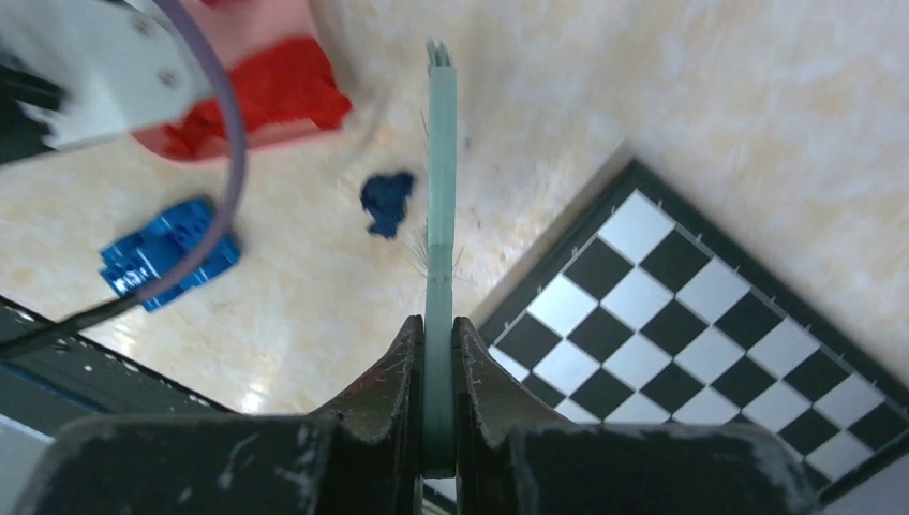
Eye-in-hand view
Prompt: I'm wondering whether the dark blue scrap is less wide than 2 cm.
Response: nope

Prompt: Roughly how long would you say the dark blue scrap is? Answer in centimetres.
Response: around 4.6 cm

Prompt: Tell me the distance between the camera and the green brush. Answer in centimetres.
Response: around 15.6 cm

